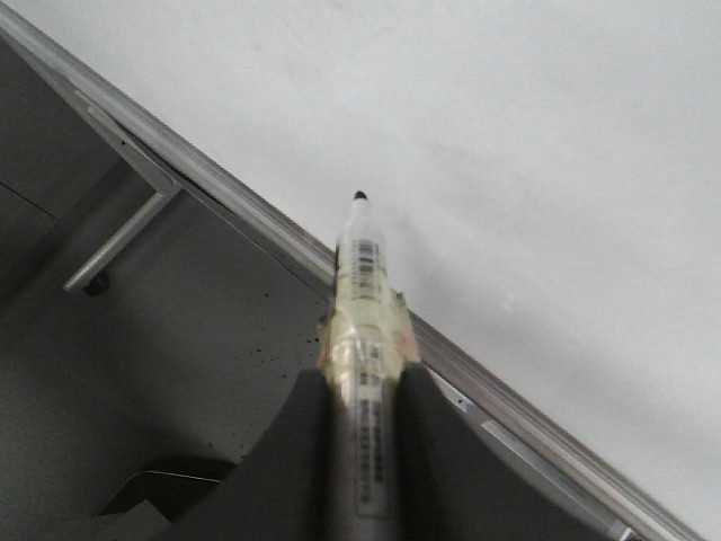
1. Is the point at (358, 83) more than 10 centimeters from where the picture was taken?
Yes
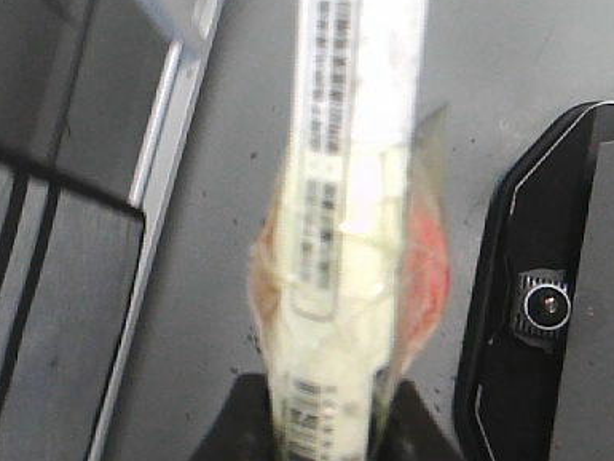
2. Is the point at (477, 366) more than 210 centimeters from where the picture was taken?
No
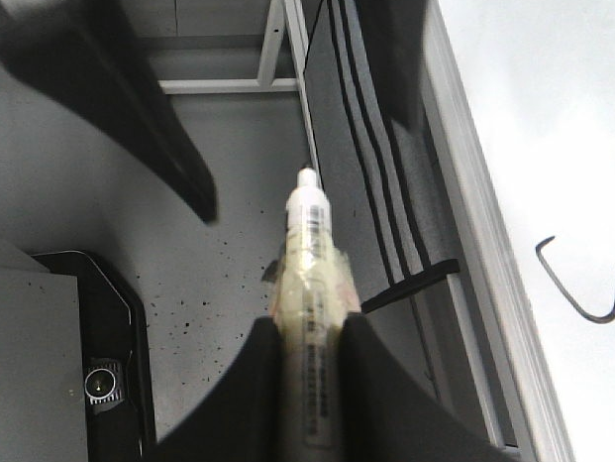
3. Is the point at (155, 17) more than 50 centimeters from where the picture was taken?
Yes
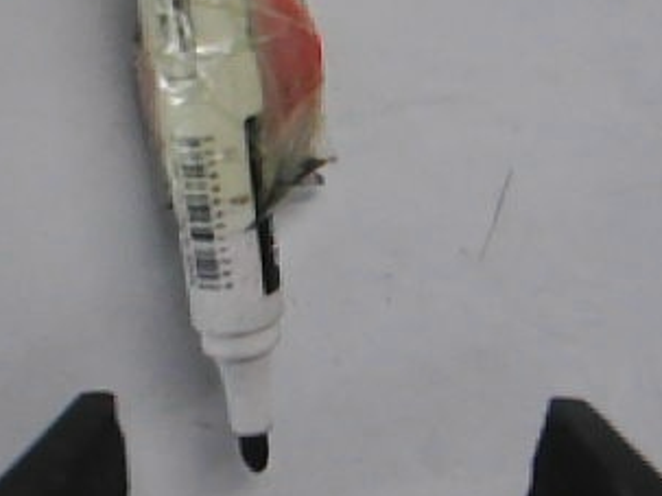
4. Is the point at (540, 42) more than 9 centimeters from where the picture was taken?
Yes
